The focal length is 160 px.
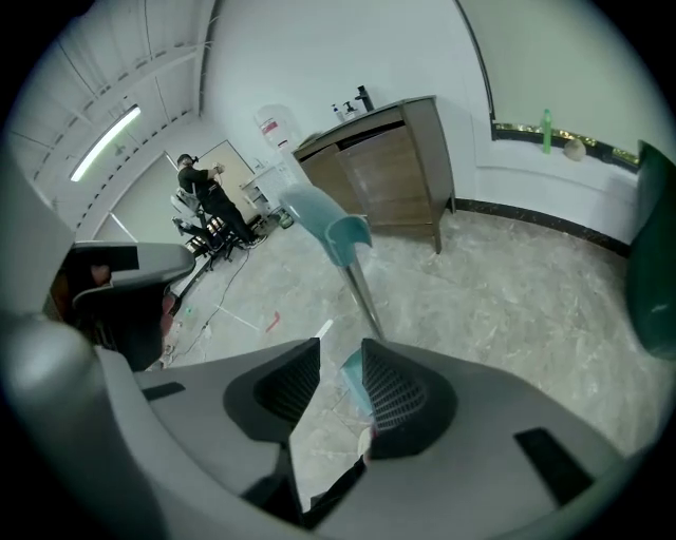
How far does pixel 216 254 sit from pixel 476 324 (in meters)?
4.060

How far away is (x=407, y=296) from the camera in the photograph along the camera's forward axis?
2.553 feet

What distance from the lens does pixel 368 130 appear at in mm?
545

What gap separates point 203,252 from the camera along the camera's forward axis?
8.725 ft

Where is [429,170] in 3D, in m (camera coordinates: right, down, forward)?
(0.378, -0.411, 0.578)

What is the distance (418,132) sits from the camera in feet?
1.562

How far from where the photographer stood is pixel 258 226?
2748 mm

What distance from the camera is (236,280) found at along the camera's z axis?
185.0 cm

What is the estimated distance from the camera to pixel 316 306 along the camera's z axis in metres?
1.000

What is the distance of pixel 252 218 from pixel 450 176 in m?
3.090

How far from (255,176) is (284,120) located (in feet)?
2.878

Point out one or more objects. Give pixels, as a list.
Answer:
- metal rod (364,295)
- handle (329,231)

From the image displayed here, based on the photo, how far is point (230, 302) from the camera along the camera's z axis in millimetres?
1544

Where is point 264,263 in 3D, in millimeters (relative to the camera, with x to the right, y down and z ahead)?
(-905, -23, 1757)

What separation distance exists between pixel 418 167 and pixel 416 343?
2.432 feet

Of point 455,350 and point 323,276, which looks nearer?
point 455,350

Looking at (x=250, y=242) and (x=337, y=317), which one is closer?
(x=337, y=317)

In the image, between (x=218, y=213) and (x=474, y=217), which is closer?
(x=474, y=217)
